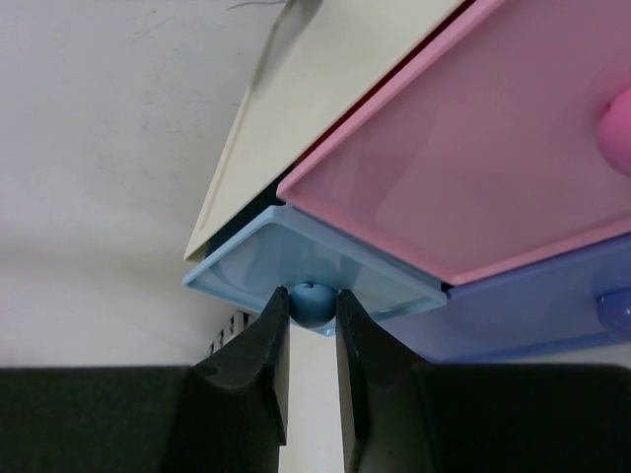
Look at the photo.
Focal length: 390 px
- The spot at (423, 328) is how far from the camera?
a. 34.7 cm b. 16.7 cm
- b. 16.7 cm
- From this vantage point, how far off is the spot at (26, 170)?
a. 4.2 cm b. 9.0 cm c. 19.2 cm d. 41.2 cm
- d. 41.2 cm
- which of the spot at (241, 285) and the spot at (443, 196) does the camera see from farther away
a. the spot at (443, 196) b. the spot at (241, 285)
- b. the spot at (241, 285)
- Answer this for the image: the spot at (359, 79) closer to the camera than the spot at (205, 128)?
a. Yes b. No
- a. Yes
